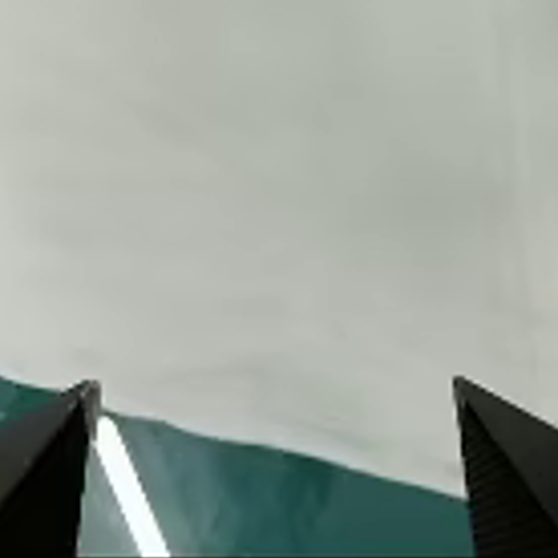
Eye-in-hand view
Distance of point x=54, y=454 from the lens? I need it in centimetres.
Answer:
around 14.3 cm
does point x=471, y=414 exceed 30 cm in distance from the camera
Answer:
no
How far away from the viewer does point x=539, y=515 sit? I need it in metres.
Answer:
around 0.129 m
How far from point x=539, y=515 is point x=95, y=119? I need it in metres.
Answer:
around 0.214 m
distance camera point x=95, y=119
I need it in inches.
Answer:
around 11.8 in
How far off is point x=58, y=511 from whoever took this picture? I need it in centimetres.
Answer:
around 14.8 cm
